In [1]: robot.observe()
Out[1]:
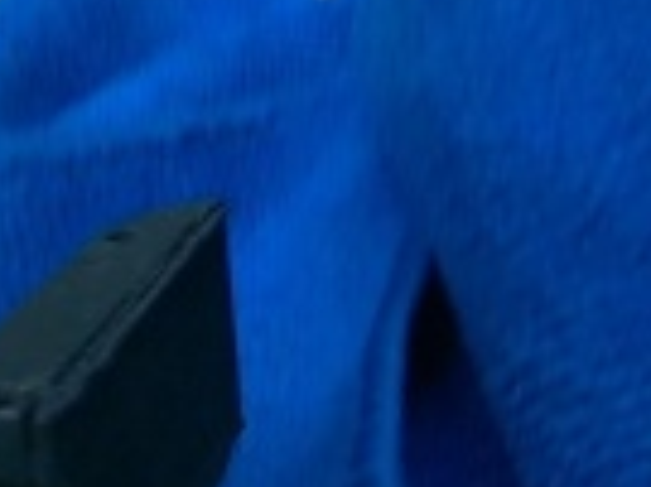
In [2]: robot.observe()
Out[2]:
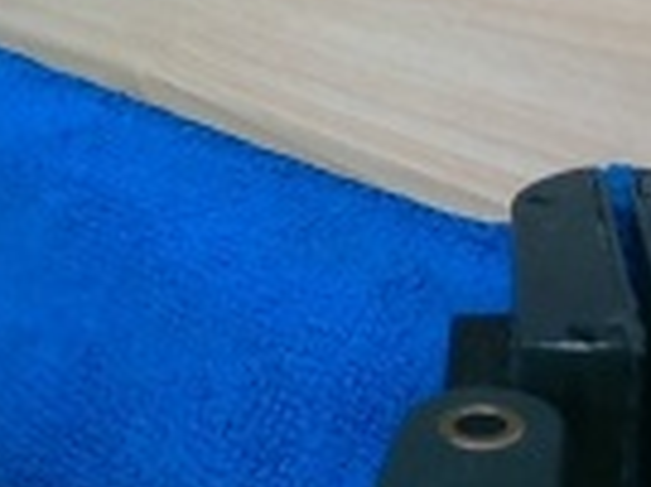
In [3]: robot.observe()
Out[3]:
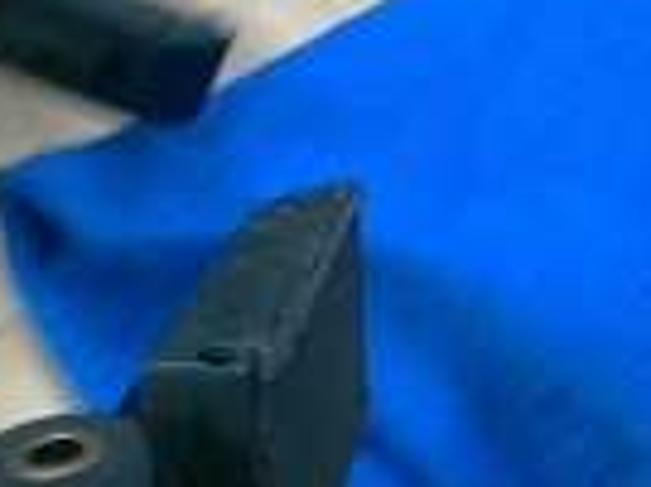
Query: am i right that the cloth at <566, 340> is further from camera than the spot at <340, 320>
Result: Yes.
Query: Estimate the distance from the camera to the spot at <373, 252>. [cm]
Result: The depth is 19.4cm.
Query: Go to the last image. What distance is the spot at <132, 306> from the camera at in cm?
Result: The depth is 20.4cm.
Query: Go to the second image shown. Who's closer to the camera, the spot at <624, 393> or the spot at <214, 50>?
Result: The spot at <624, 393> is closer.
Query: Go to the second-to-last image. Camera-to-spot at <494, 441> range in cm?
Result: I'd estimate 7.1cm.
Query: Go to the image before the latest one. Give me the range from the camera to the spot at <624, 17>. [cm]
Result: About 22.9cm.
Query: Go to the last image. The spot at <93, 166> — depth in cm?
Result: Around 21.7cm.
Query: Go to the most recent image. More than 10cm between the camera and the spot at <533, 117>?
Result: Yes.
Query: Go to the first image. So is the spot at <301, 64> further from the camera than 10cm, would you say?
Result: Yes.
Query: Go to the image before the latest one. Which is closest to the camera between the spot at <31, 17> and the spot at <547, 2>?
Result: The spot at <547, 2> is closest.
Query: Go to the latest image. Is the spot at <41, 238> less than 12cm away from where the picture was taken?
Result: No.
